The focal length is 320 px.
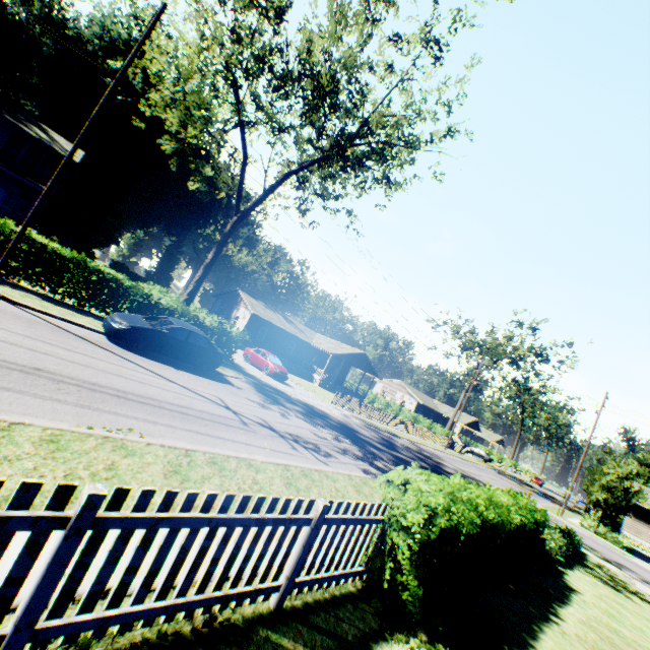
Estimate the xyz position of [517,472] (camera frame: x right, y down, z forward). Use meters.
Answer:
(41.42, 31.80, 69.94)

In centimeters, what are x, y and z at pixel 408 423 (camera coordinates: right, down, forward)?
(932, 1090, 3616)

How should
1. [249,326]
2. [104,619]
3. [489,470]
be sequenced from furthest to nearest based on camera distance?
1. [489,470]
2. [249,326]
3. [104,619]

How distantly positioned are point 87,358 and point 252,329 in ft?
97.6

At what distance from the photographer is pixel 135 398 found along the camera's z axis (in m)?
7.93

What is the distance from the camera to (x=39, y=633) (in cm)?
225

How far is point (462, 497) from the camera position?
6246mm

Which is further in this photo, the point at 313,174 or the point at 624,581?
the point at 313,174

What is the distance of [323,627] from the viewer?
3861mm

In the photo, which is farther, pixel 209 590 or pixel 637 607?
pixel 637 607

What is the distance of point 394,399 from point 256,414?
5606 centimetres

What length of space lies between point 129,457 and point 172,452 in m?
0.91

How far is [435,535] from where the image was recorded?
14.8 feet

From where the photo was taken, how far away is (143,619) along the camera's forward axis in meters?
2.74

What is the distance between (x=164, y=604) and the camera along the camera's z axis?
9.30 feet

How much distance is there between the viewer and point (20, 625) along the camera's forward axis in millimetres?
2125

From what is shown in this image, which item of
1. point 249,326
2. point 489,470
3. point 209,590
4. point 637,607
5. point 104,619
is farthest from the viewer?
point 489,470

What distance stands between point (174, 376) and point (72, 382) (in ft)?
15.3

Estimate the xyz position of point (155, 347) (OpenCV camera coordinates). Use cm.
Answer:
(-680, 92, 1307)

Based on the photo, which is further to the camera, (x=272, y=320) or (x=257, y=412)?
(x=272, y=320)

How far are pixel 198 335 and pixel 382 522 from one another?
1170 centimetres

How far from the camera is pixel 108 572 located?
8.21 ft

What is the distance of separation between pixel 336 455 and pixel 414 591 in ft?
25.2
